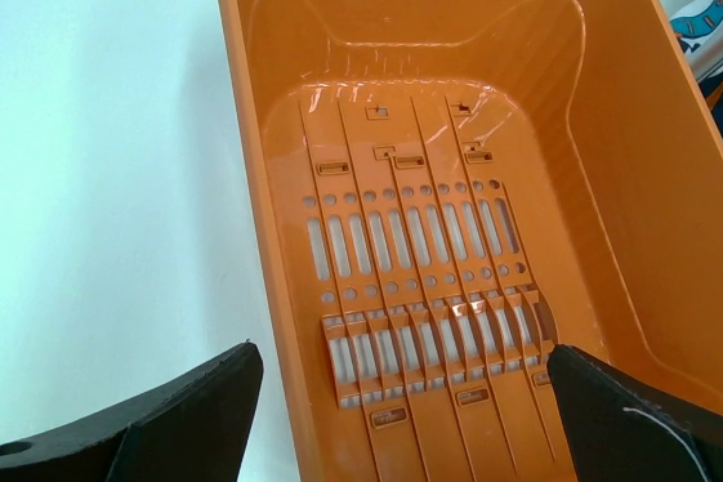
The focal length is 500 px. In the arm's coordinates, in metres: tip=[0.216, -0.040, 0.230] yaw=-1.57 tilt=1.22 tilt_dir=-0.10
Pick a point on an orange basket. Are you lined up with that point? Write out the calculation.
Orange basket: pixel (494, 179)
Spot straight below the gripper: (331, 421)
Error right in the picture ≈ 0.127 m
Error up in the picture ≈ 0.207 m
Picture right, in the arm's axes = (cos(yaw), sin(yaw)) = (cos(-1.57), sin(-1.57)) = (0.001, -1.000)
Picture up, in the arm's axes = (-sin(yaw), cos(yaw)) = (1.000, 0.001)
Move = error right × picture right + error up × picture up = 0.127 × (0.001, -1.000) + 0.207 × (1.000, 0.001) = (0.207, -0.127) m
New position = tip + move = (0.216, -0.040) + (0.207, -0.127) = (0.423, -0.167) m
Length of the move = √(0.207² + (-0.127)²) = 0.243 m
Lined up (within 0.02 m)? 0.243 ≥ 0.02, so no
